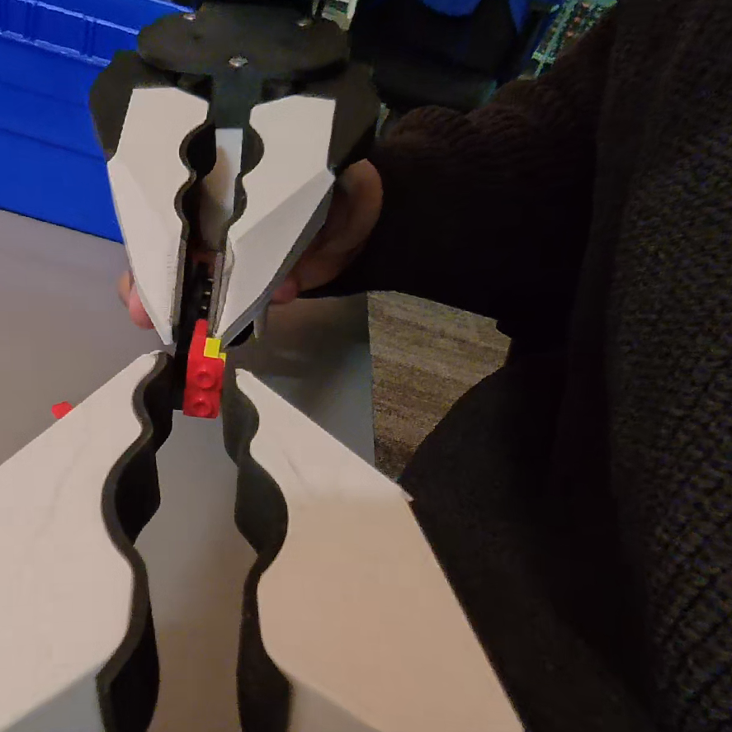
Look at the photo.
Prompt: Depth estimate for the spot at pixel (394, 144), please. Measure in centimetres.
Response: Depth: 35.7 centimetres.

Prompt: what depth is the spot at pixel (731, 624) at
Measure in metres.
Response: Around 0.135 metres.

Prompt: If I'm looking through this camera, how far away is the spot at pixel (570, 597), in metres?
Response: 0.218 metres, roughly.

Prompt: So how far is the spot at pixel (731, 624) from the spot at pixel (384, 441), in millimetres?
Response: They're about 1363 millimetres apart.

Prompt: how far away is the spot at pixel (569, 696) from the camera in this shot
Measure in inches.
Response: Roughly 2.8 inches.

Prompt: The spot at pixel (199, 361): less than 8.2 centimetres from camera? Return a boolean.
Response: false

